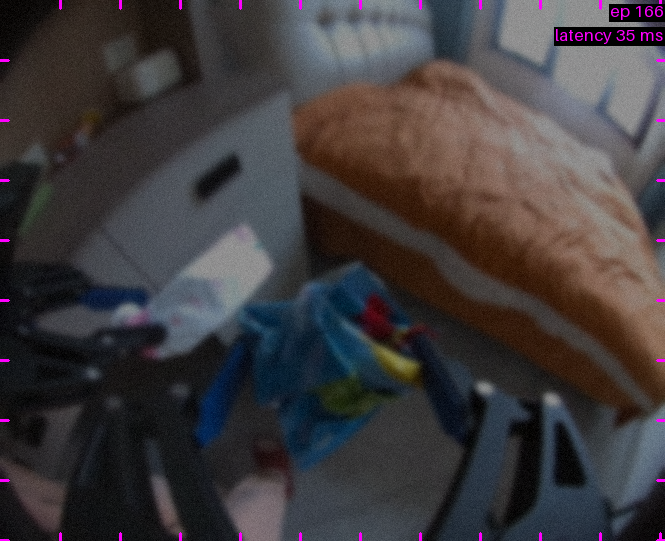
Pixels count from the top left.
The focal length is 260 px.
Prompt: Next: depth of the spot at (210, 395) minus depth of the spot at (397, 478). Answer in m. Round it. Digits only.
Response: -0.54

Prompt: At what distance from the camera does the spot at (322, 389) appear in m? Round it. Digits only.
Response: 0.09

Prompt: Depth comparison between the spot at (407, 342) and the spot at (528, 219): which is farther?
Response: spot at (528, 219)

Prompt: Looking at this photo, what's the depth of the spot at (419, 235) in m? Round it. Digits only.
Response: 0.60

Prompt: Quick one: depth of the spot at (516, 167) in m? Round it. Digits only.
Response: 0.64

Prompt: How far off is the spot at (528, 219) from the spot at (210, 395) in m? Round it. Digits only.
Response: 0.74

